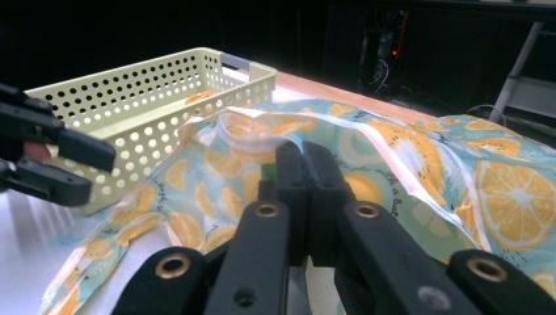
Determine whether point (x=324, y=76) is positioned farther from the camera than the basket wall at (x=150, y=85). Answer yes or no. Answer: Yes.
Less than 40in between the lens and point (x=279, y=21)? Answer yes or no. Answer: No.
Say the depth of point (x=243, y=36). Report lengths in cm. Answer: Approximately 137.7cm.
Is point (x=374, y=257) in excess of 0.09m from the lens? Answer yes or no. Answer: No.
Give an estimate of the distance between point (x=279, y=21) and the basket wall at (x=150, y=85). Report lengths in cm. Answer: It comes to 114.3cm.
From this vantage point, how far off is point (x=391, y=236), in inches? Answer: I'd say 2.5in.
